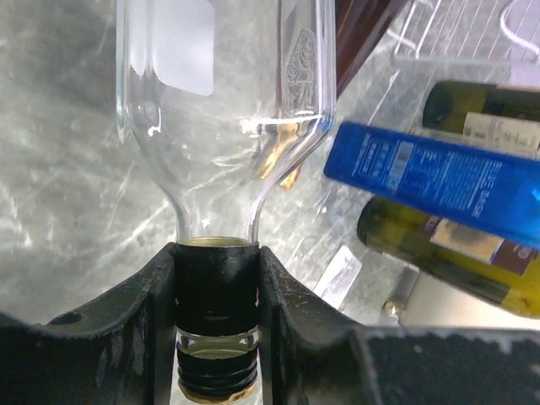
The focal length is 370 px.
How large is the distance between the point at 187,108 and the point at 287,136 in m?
0.038

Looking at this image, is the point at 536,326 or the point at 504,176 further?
the point at 536,326

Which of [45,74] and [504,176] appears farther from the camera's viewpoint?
[504,176]

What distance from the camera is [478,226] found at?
289mm

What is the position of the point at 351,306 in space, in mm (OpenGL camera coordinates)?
(118, -154, -548)

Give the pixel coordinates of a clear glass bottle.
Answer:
[224,101]

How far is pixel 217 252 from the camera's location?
0.411ft

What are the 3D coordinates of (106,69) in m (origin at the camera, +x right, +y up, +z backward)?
(-0.088, 0.072, -0.189)

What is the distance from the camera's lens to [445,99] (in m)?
0.481

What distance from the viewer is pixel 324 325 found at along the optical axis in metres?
0.072

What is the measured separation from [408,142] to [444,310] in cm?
36.6

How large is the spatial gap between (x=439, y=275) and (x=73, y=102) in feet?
1.281

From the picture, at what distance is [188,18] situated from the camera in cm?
12.8

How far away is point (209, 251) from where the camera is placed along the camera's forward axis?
12.5 cm

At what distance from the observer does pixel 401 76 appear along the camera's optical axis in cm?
42.4

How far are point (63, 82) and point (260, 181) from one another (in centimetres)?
12.0

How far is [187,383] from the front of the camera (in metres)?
0.121

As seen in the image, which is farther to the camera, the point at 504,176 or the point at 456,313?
the point at 456,313
